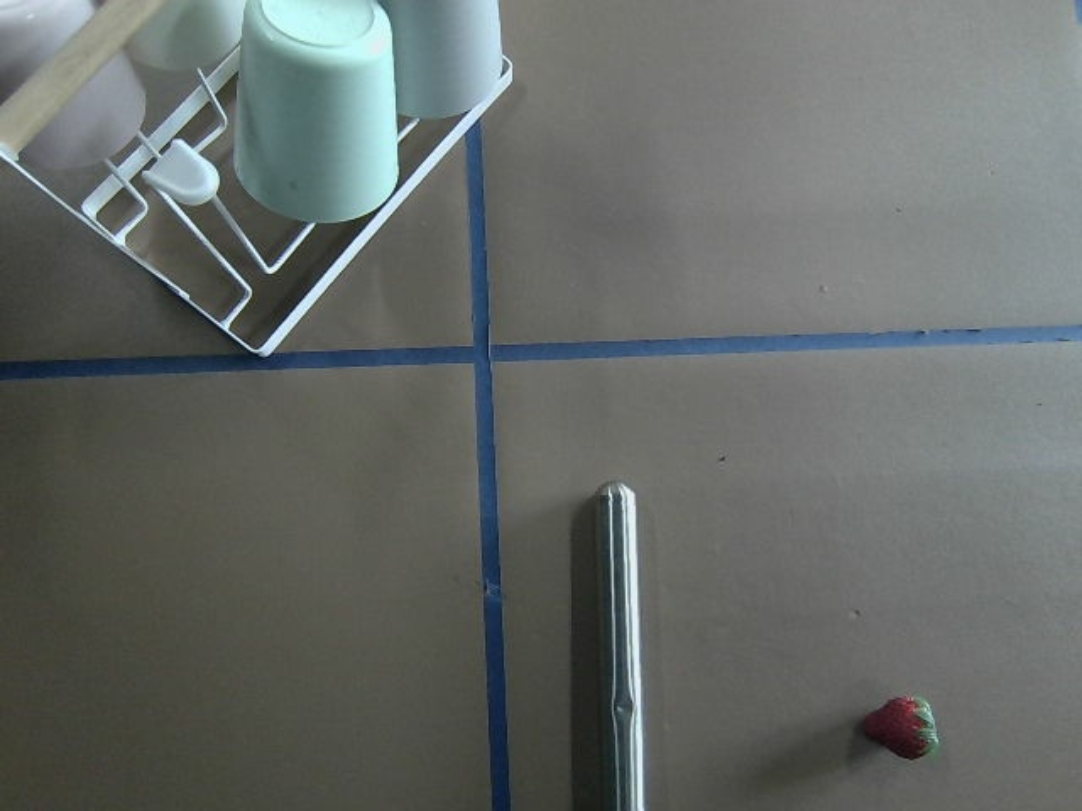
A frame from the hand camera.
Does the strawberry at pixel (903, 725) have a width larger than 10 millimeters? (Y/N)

Y.

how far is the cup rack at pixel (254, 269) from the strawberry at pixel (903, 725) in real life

They're about 432 millimeters apart.

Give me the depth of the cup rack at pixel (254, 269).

445 millimeters.

